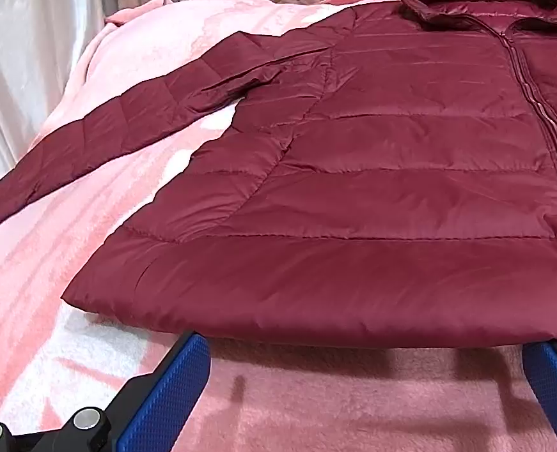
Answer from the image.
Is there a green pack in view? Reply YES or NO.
NO.
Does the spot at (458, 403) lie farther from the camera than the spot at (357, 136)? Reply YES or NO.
NO.
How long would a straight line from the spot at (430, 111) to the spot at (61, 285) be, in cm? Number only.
27.2
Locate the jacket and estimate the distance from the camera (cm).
(431, 179), 18.0cm
